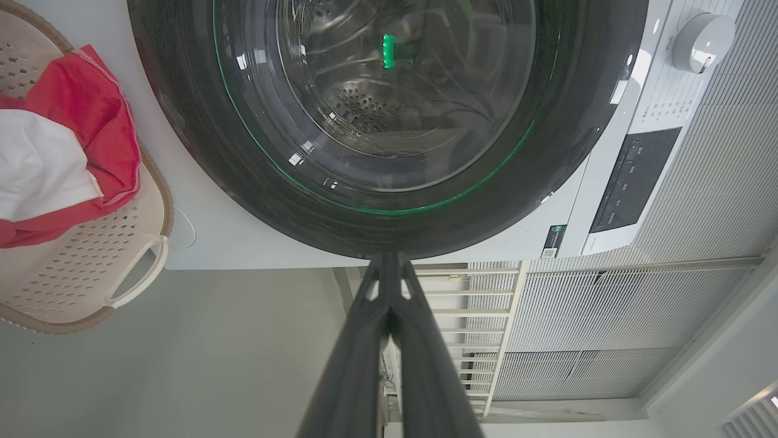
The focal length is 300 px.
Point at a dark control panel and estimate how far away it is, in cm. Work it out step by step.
Position in the image: (636, 179)
Edges: (609, 229), (653, 131)
Size in pixels = sqrt((653 - 609)^2 + (229 - 131)^2) = 107 px
Real size ≈ 14.8 cm
Distance = focal length * real size / size in pixels = 300 * 14.8 / 107 = 41.5 cm
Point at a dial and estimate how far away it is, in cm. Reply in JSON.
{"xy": [705, 33], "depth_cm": 27.0}
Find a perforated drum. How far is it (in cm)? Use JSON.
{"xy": [364, 109], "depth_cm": 36.7}
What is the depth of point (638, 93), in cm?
31.6
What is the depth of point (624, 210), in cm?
41.3
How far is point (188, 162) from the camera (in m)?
0.38
